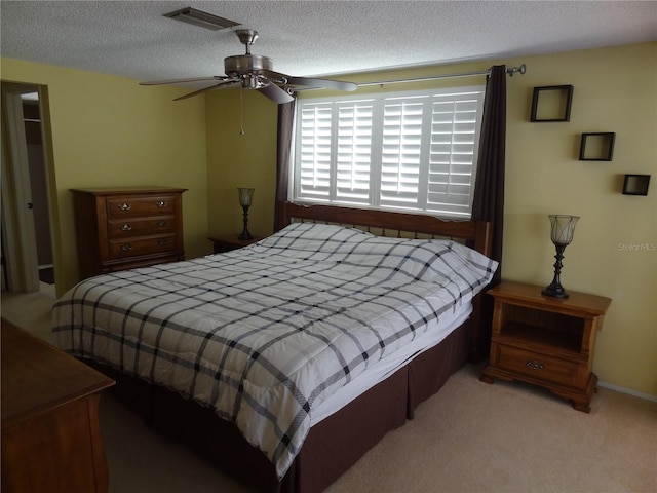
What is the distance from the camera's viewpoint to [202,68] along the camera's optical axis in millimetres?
3836

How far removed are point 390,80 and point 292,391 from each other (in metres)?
2.86

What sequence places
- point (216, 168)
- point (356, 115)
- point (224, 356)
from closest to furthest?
point (224, 356)
point (356, 115)
point (216, 168)

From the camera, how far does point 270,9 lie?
7.68 ft

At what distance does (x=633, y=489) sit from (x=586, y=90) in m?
2.37

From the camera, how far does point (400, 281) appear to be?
10.0ft

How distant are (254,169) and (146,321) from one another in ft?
9.57

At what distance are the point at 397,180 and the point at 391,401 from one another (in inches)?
78.2

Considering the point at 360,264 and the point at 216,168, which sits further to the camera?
the point at 216,168

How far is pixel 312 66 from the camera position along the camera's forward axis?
3.75 metres

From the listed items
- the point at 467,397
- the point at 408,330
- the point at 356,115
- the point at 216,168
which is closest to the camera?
the point at 408,330

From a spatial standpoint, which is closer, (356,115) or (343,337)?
(343,337)

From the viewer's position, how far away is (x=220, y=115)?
17.0ft

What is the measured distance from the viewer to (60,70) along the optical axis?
4.01 metres

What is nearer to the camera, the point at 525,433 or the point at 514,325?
the point at 525,433

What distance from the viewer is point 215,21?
98.9 inches

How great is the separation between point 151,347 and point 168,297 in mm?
391

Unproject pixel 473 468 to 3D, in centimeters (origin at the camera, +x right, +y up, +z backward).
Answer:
(74, -113, -232)

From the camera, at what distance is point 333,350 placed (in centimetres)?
203

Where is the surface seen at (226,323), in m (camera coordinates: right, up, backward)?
(-0.50, -0.37, -2.23)

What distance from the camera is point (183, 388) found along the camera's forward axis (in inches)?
84.6

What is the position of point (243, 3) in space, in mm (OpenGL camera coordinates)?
(-419, 1201, -2260)

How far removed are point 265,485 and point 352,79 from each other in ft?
10.9
